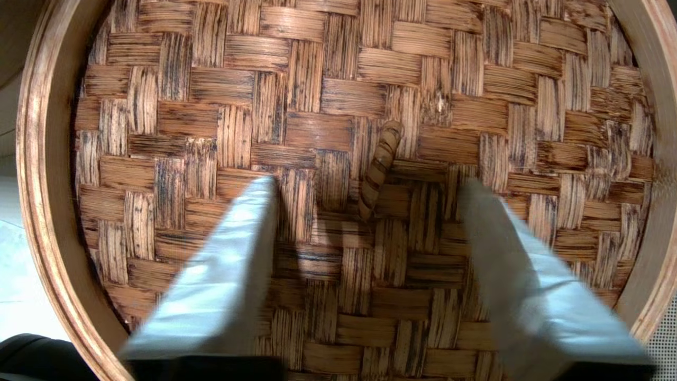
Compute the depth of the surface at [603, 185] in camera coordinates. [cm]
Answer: 14.5 centimetres
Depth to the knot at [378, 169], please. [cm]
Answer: 13.6 centimetres
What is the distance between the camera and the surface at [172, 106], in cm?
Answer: 13.6 centimetres
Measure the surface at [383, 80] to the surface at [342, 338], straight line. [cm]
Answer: 10.9 centimetres
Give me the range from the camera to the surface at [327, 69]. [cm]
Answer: 13.5 centimetres
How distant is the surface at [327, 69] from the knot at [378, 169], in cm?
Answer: 4.5 centimetres
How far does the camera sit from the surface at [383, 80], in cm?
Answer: 13.5 centimetres
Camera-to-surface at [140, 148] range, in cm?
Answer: 13.8 centimetres
